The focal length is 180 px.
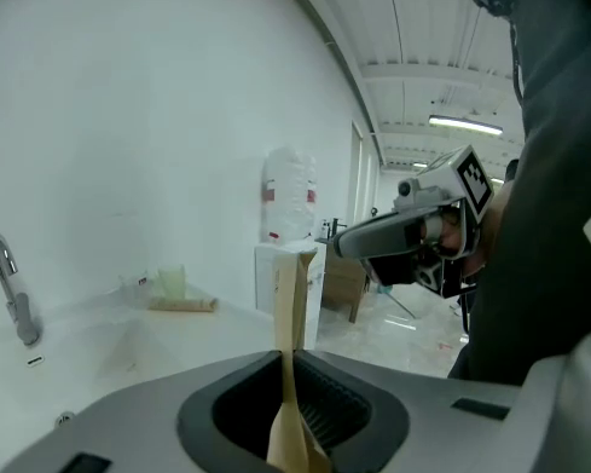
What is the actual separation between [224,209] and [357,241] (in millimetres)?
708

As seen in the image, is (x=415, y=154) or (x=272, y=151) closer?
(x=272, y=151)

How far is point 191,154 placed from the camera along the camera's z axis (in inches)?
23.36

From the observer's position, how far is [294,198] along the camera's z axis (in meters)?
0.87

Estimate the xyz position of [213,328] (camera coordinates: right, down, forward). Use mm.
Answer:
(-196, 216, 372)

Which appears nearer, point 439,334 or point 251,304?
point 251,304

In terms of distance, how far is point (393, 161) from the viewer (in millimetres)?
4299

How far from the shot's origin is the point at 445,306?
194.7 centimetres

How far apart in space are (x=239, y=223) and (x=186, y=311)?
1.667ft

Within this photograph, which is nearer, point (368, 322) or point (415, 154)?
point (368, 322)

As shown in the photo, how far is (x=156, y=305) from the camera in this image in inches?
16.01

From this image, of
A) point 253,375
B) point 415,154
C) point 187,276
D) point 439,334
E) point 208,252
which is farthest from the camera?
point 415,154

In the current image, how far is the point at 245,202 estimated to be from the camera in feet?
2.86

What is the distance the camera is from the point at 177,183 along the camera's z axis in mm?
560

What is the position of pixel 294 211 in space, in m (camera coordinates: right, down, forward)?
(-0.005, -0.122, 0.875)

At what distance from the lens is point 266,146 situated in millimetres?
950

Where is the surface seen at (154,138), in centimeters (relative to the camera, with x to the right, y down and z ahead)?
(-44.0, -32.9, 46.3)

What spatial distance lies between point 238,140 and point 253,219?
1.263ft

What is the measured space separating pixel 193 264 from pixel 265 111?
852 millimetres

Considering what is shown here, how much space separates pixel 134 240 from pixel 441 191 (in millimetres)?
710

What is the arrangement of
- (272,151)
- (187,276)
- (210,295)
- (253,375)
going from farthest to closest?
(272,151)
(187,276)
(210,295)
(253,375)

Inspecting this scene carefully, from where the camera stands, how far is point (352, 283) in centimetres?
154.7

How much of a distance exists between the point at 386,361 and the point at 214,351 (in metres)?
1.40
